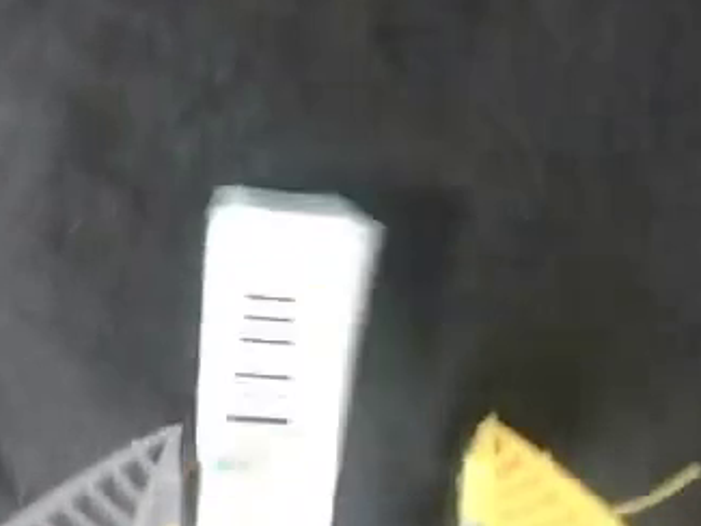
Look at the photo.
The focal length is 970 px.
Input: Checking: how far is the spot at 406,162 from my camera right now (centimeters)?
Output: roughly 13.9 centimeters
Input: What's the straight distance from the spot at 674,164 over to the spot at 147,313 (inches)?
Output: roughly 3.2 inches
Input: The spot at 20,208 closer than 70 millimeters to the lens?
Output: no
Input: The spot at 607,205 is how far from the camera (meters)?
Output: roughly 0.134 meters
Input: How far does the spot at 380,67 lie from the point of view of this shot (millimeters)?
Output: roughly 137 millimeters
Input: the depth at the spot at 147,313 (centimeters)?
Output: roughly 15.5 centimeters
